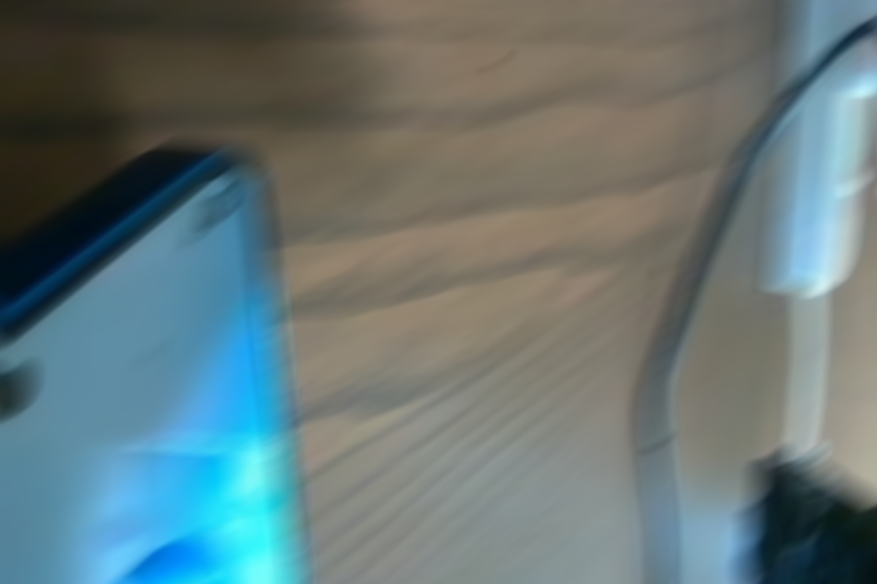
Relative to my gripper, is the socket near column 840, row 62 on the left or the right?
right

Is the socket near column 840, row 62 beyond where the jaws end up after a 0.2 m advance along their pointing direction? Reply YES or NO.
YES

